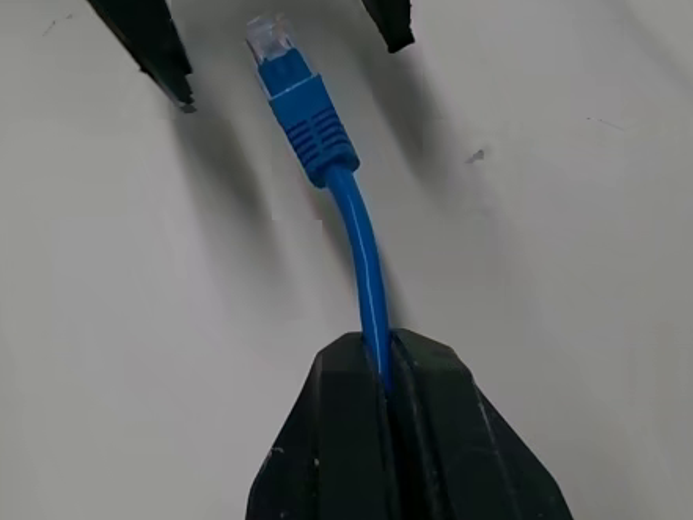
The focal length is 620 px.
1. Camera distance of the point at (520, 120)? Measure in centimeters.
18.4 centimeters
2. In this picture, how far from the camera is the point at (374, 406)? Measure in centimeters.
7.2 centimeters
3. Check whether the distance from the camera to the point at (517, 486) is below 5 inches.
yep
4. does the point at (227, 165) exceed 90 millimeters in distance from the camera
yep
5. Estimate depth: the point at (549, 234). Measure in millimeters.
164 millimeters
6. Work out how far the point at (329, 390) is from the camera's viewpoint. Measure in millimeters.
74 millimeters
